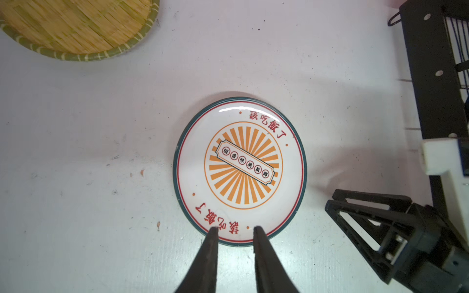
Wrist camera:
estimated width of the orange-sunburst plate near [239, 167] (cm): 18.2
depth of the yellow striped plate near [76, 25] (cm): 19.8
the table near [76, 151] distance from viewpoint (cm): 19.0
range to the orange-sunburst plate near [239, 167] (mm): 230
